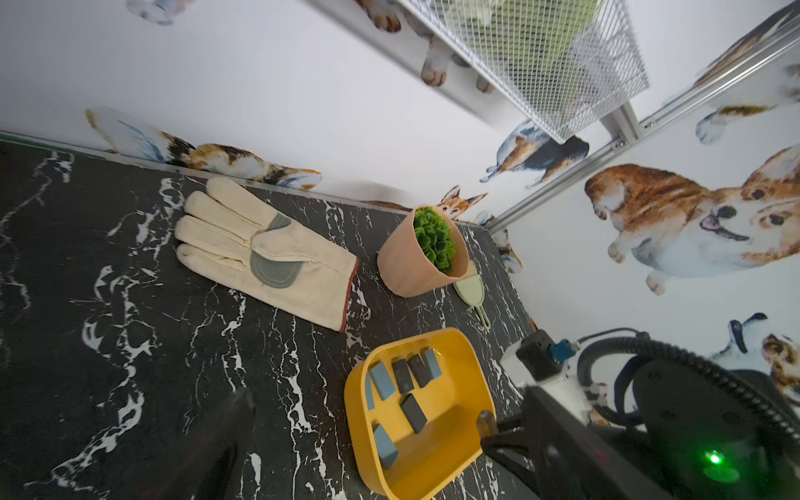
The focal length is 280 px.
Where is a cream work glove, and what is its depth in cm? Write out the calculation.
Pixel: (251, 248)
Edge pixels: (251, 296), (286, 216)
Apparent size = √((286 - 251)² + (296 - 216)²) = 87 px
True size ≈ 12.4 cm
Distance from the camera = focal length × true size / apparent size = 280 × 12.4 / 87 = 39.9 cm
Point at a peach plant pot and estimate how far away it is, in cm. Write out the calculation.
Pixel: (412, 276)
Edge pixels: (407, 216), (433, 289)
Apparent size = √((433 - 407)² + (289 - 216)²) = 77 px
True size ≈ 12.0 cm
Distance from the camera = focal length × true size / apparent size = 280 × 12.0 / 77 = 43.6 cm
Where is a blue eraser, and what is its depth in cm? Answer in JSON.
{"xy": [387, 450], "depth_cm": 36.4}
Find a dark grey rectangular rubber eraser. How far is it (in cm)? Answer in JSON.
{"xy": [409, 407], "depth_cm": 41.3}
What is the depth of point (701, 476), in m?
0.16
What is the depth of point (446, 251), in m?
0.47
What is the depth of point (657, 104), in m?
0.64
